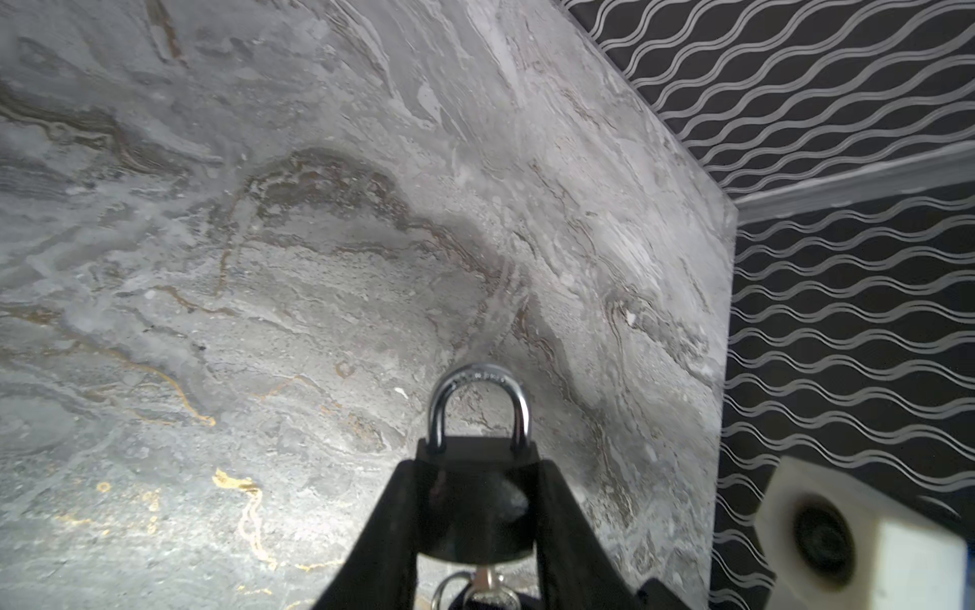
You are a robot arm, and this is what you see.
> Compared with 6 cm, is the black padlock wider?
no
> To get to the silver shackle, does the black padlock need to travel up or down in the frame?
up
